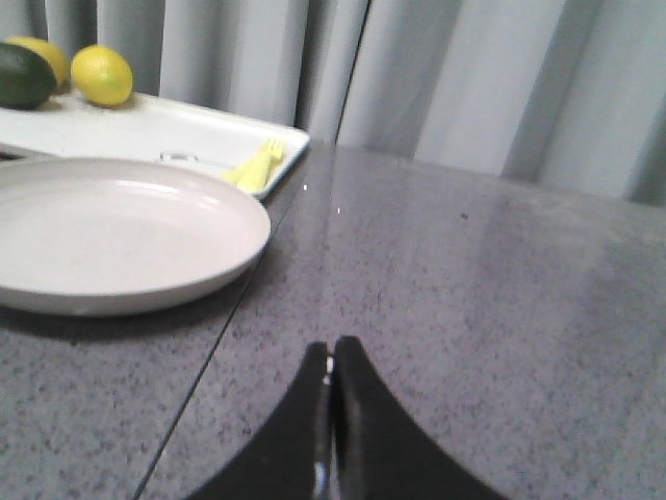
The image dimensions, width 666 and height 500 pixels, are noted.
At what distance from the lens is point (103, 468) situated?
185mm

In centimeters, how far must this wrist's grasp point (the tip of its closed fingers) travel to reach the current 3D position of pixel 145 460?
11.5

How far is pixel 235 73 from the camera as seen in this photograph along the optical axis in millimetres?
676

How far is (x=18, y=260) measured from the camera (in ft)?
0.976

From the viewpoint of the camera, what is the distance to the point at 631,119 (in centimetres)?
61.9

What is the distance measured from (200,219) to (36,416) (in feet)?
0.672

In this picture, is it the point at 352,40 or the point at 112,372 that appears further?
the point at 352,40

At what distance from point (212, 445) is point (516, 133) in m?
0.563

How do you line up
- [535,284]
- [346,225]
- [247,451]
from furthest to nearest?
[346,225], [535,284], [247,451]

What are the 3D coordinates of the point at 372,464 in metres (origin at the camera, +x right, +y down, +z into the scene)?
(0.005, 0.030, 0.068)

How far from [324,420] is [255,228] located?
281 millimetres

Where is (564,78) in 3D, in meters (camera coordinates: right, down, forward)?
(0.272, -0.191, 0.613)

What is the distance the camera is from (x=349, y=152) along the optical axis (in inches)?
26.70

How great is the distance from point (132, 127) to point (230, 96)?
147mm

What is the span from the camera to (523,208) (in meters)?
0.570

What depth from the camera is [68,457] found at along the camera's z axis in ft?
0.614

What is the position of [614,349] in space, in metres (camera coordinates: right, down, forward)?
(0.172, 0.068, 0.318)

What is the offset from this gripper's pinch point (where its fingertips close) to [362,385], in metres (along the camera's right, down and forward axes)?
(0.004, -0.006, -0.027)

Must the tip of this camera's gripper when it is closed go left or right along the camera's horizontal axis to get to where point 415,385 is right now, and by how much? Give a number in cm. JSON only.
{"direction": "right", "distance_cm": 3.9}

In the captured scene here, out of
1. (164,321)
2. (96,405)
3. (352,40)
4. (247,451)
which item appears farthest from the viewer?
(352,40)

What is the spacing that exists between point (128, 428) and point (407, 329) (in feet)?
0.522

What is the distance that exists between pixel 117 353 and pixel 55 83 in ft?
1.530

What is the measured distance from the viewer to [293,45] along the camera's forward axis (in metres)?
0.649

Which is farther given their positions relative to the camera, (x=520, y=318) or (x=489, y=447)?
(x=520, y=318)

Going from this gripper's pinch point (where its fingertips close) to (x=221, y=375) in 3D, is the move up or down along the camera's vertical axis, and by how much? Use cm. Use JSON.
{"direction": "down", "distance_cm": 3.2}

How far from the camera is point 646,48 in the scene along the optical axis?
23.04 inches

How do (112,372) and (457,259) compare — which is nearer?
(112,372)
